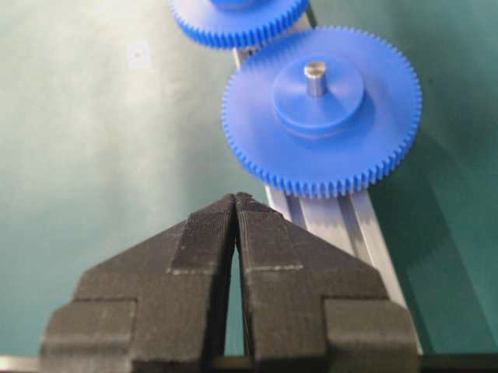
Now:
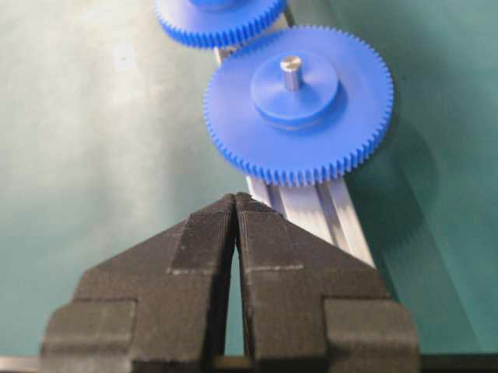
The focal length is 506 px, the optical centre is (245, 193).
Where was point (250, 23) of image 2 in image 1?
[271, 23]
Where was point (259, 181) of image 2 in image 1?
[279, 192]
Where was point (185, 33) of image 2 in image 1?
[202, 32]
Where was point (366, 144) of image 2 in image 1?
[393, 156]
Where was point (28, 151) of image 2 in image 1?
[39, 151]
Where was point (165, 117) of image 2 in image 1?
[180, 118]
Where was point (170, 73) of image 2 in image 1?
[186, 71]
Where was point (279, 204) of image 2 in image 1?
[299, 217]
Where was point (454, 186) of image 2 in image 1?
[482, 200]
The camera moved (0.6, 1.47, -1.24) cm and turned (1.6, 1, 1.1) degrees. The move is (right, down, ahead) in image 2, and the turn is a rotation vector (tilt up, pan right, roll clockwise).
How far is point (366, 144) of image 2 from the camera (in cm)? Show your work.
Same point in image 1: (393, 156)
Lens distortion: small
With the camera's turn undone = (393, 156) rotated by (-1.6, -1, -1.1) degrees = (383, 168)
Parallax in y = 168 − 144 = 24 px
Pixels from centre = 168 − 193 = -25 px
Depth = (focal length × move down − pixels from centre × move ahead) ÷ parallax = (506 × 1.47 − (-25) × (-1.24)) ÷ 24 = (743.82 − 31) ÷ 24 = 712.82 ÷ 24 = 29.7 cm
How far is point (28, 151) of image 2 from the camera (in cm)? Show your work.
Same point in image 1: (39, 151)
Lens distortion: small
With the camera's turn undone = (39, 151) rotated by (-1.6, -1, -1.1) degrees = (28, 169)
Parallax in y = 169 − 151 = 18 px
Pixels from centre = 169 − 193 = -24 px
Depth = (focal length × move down − pixels from centre × move ahead) ÷ parallax = (506 × 1.47 − (-24) × (-1.24)) ÷ 18 = (743.82 − 29.76) ÷ 18 = 714.06 ÷ 18 = 39.7 cm
